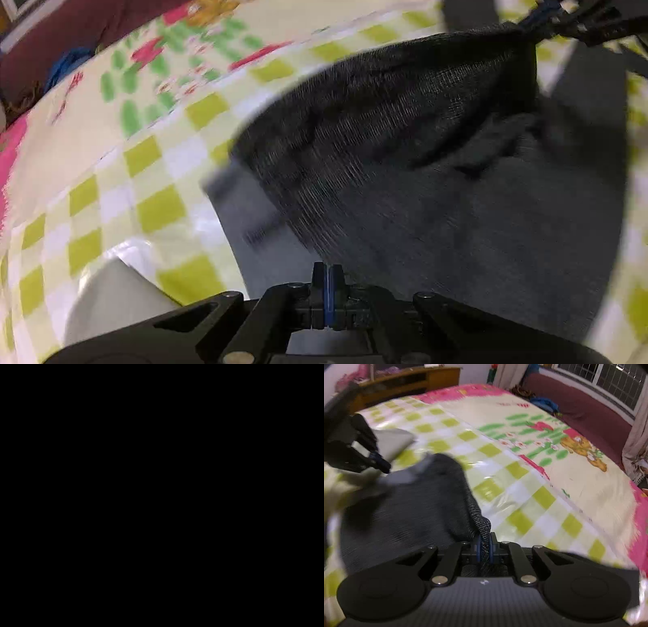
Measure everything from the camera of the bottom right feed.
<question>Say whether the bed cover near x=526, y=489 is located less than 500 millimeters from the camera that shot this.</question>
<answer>yes</answer>
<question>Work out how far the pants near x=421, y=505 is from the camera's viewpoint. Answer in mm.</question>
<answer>266 millimeters</answer>
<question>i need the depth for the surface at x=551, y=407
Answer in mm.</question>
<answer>1293 millimeters</answer>
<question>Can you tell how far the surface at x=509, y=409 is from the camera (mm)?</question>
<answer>691 millimeters</answer>
